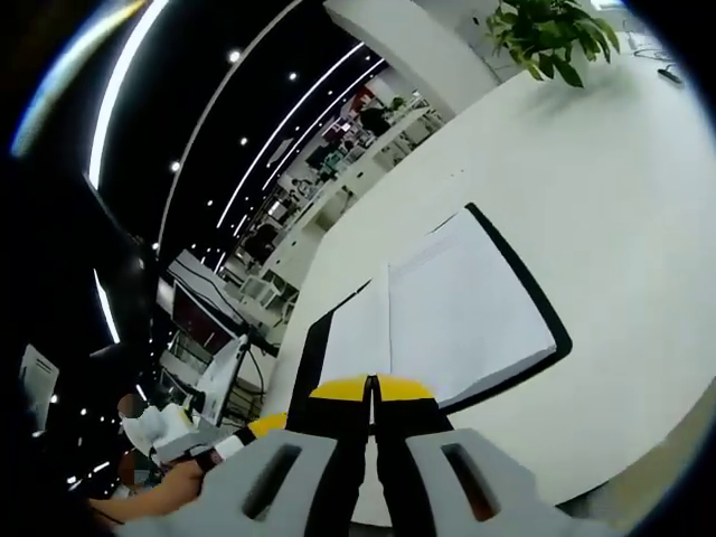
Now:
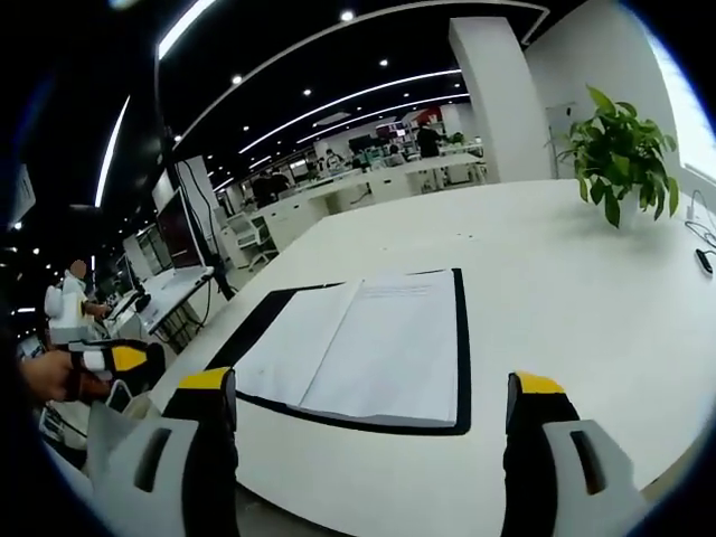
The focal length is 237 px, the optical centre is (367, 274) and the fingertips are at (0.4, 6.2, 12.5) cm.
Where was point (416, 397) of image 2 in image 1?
[505, 341]
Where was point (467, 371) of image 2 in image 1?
[537, 288]
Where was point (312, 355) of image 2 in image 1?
[379, 360]
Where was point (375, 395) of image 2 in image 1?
[462, 362]
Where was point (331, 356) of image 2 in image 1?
[397, 350]
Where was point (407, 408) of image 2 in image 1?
[502, 357]
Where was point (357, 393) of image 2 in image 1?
[443, 371]
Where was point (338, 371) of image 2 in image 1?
[412, 362]
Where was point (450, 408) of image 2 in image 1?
[544, 333]
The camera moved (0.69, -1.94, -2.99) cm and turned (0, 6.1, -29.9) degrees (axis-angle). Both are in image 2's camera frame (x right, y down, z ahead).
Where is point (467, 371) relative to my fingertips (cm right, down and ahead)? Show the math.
Match in image 1: (537, 288)
Lens distortion: too large to triangulate
Depth ≈ 24.3 cm
Right of the camera ≈ 11.7 cm
Down from the camera ≈ 11.4 cm
Offset = (right, down, depth) - fingertips = (11.7, 11.4, 24.3) - (0.4, 6.2, 12.5) = (11.3, 5.2, 11.8) cm
If I closed now, would that point be between the fingertips? no
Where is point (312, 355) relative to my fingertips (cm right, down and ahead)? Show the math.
Match in image 1: (379, 360)
Lens distortion: small
With the camera's turn undone = (379, 360) rotated by (0, -6.1, 29.9) degrees = (310, 349)
Parallax in y = 349 - 355 = -6 px, too small to triangulate
Depth ≈ 34.1 cm
Right of the camera ≈ -8.3 cm
Down from the camera ≈ 12.3 cm
Offset = (right, down, depth) - fingertips = (-8.3, 12.3, 34.1) - (0.4, 6.2, 12.5) = (-8.7, 6.1, 21.6) cm
If I closed now, would that point be between the fingertips? no
